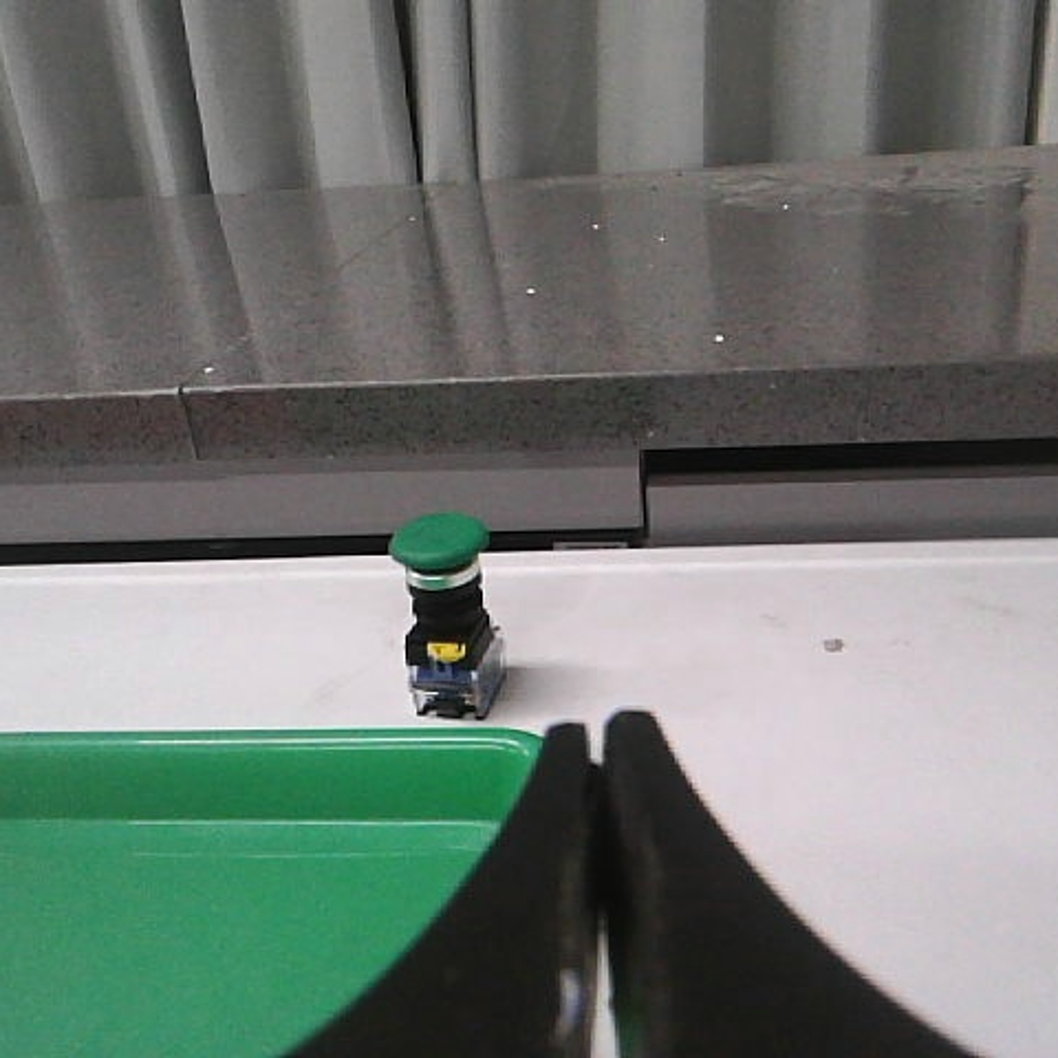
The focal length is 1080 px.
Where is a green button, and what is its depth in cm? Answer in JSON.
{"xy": [437, 541], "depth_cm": 41.9}
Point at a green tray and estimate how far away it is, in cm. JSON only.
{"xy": [109, 893], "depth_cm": 36.6}
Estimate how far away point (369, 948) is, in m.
0.337
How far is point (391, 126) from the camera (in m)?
1.015
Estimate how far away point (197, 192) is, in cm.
105.2
